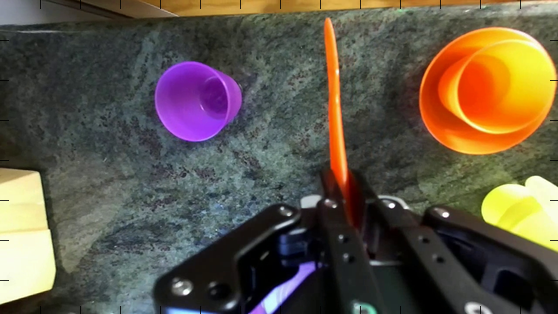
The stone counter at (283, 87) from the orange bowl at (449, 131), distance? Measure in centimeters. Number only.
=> 19.3
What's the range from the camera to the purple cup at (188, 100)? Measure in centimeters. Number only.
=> 36.9
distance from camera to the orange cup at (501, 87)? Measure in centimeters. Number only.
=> 33.5
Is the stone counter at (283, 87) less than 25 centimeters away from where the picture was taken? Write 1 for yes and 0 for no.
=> 0
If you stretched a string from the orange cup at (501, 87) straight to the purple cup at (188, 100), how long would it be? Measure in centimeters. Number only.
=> 34.0
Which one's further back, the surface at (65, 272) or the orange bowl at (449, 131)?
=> surface at (65, 272)
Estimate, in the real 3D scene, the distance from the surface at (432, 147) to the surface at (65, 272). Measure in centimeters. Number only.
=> 55.3
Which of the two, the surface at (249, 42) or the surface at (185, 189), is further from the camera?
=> surface at (185, 189)
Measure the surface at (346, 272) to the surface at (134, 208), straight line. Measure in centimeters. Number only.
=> 43.1
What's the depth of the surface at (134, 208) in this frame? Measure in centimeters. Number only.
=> 44.8
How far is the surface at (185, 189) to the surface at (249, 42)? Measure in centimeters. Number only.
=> 20.7
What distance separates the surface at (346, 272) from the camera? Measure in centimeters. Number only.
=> 8.1
